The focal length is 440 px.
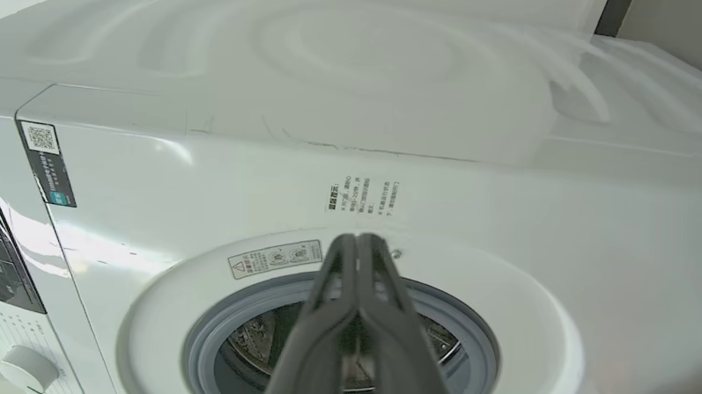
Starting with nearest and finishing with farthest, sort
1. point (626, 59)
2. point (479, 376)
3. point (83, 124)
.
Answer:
1. point (83, 124)
2. point (479, 376)
3. point (626, 59)

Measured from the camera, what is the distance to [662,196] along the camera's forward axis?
0.312 m

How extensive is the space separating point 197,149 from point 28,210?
0.151 meters

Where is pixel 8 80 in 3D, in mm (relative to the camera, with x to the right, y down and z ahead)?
(-244, -83, 308)

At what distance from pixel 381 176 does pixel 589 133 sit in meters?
0.191

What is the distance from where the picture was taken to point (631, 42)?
2.499ft

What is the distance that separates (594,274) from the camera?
354 mm

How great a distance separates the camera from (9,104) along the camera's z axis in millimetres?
285

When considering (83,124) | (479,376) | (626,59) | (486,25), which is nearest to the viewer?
(83,124)

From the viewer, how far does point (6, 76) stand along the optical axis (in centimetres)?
31.2

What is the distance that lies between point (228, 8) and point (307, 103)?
0.291 m

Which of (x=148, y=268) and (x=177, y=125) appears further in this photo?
(x=148, y=268)

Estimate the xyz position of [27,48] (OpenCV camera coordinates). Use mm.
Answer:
(-266, -122, 357)

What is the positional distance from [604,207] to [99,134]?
0.352m

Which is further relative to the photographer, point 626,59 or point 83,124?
point 626,59

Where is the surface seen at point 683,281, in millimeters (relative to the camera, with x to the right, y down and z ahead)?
(284, 72, 362)

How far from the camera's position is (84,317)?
0.389 metres

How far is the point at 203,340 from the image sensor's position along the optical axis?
0.429 m

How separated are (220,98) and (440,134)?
165 mm

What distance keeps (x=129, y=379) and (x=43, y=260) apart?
0.184 m

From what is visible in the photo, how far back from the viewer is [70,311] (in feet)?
1.266

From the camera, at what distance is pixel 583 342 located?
0.404m

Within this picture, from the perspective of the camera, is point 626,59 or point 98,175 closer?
point 98,175
